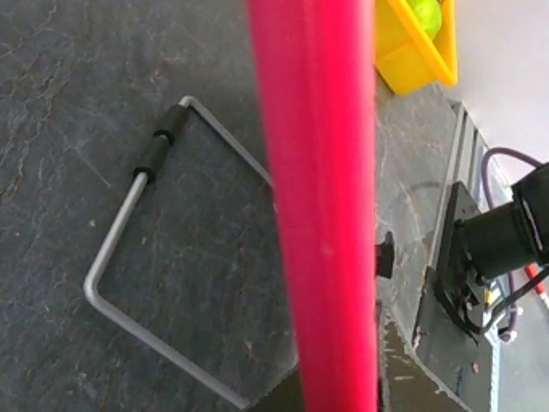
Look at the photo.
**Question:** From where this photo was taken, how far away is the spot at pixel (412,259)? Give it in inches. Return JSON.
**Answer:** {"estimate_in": 20.1}

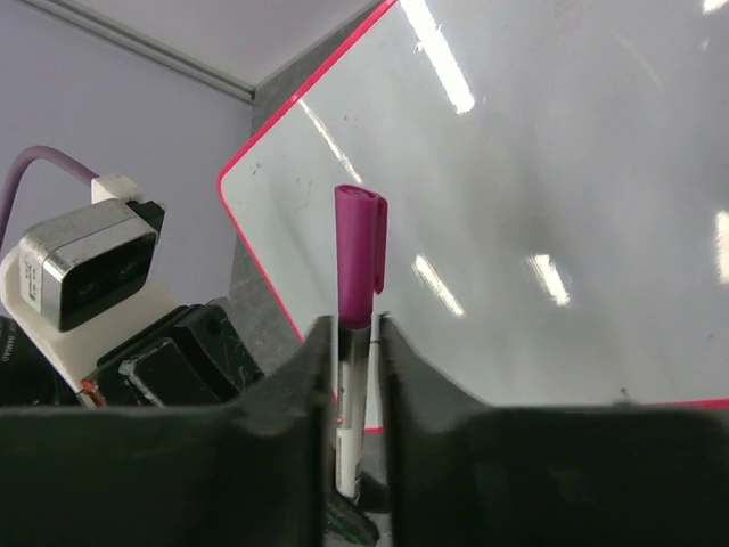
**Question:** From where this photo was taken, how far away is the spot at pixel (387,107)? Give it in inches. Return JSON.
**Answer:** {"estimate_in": 11.6}

